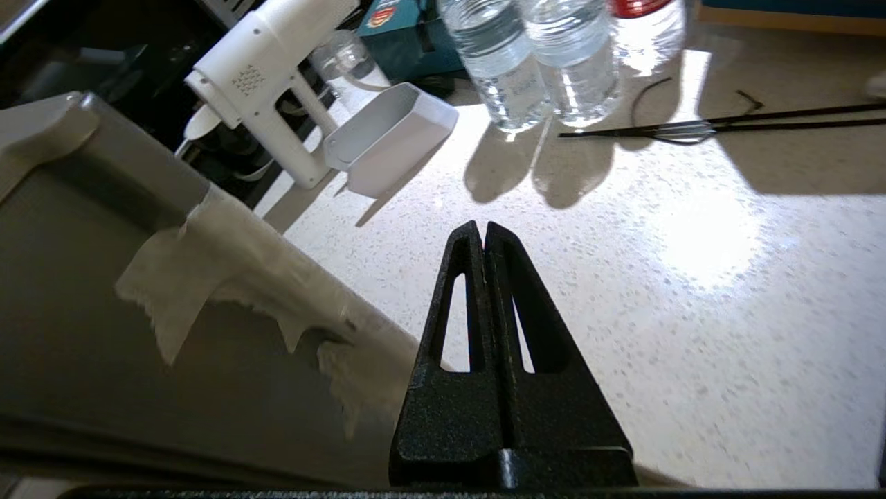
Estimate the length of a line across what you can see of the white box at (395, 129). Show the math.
Actual size ~ 14.4 cm
Opposite edges: (347, 173), (433, 96)
Size in the image = sqrt((433 - 347)**2 + (173 - 96)**2) = 115 px
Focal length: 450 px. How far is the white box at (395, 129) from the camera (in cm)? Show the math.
Distance from the camera = focal length * actual size / size in the image = 450 * 14.4 / 115 = 56.3 cm
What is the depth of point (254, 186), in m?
0.72
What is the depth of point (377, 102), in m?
0.60
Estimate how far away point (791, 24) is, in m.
0.40
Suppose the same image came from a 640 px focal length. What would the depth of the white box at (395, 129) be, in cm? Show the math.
Distance from the camera = focal length * actual size / size in the image = 640 * 14.4 / 115 = 80.1 cm
